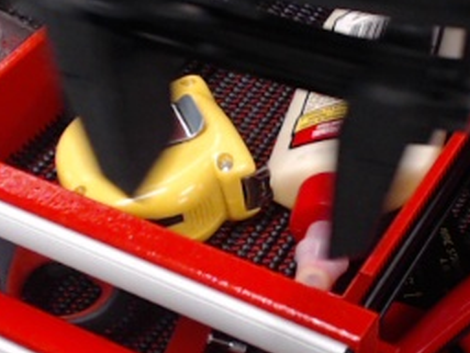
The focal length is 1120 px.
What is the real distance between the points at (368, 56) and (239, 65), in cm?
2.6
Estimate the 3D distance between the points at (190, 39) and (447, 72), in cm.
5.2
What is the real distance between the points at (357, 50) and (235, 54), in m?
0.024
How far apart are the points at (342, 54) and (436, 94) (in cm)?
2.0
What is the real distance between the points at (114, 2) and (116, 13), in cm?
0.3
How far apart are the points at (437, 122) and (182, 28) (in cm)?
5.4
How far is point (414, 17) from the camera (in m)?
0.197
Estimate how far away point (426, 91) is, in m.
0.210
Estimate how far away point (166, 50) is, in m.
0.225
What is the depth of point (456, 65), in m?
0.206
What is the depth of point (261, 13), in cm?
22.1
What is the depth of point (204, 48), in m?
0.221
